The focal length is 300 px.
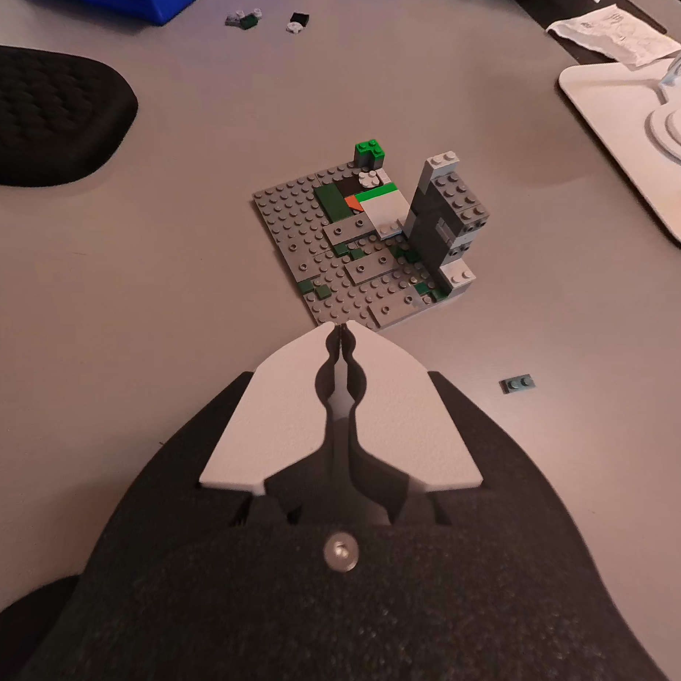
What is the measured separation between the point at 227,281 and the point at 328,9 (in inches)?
13.46

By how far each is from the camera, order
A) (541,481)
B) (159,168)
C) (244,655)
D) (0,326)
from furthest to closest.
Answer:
(159,168) → (0,326) → (541,481) → (244,655)

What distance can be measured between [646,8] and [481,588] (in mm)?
611

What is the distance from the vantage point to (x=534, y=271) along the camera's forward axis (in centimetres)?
20.0

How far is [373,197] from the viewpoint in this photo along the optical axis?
0.209m

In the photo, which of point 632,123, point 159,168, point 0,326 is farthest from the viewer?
point 632,123

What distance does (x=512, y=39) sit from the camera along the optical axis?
0.307 metres

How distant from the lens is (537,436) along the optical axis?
0.159 meters

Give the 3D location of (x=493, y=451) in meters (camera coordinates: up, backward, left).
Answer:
(-0.026, -0.070, -0.037)

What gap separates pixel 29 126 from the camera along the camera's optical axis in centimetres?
20.8

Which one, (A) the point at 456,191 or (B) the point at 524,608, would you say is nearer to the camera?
(B) the point at 524,608

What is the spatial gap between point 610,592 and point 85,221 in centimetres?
36.3

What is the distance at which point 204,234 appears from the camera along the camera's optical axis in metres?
0.202

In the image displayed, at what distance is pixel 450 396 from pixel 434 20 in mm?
428

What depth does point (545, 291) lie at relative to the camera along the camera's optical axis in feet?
0.636

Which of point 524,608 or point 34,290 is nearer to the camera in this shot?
point 524,608

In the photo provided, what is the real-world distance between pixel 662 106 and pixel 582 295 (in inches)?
8.77

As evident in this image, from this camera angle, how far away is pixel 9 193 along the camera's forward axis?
0.209 m

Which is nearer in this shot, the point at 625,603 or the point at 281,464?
the point at 281,464

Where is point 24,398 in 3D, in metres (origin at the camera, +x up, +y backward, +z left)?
(-0.031, -0.158, 0.168)

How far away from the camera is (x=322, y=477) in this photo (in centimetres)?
7.3

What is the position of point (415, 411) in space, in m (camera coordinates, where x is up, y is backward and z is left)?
(-0.020, -0.081, -0.021)

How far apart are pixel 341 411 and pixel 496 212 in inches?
7.29
